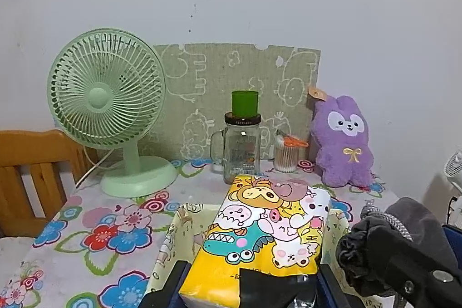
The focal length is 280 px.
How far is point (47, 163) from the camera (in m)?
0.616
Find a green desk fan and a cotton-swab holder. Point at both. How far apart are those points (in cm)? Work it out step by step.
Green desk fan: pixel (111, 105), depth ≈ 38.7 cm
Cotton-swab holder: pixel (286, 153), depth ≈ 61.2 cm
Offset across the image ≈ 30.5 cm
Depth offset = 61.2 − 38.7 = 22.5 cm
Total distance = √(offset across the image² + depth offset²) = √(30.5² + 22.5²) = 37.9 cm
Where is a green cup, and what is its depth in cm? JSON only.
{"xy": [245, 103], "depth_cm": 50.6}
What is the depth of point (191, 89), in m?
0.607
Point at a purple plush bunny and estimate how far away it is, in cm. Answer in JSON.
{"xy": [343, 141], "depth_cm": 56.8}
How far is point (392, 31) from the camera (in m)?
0.554
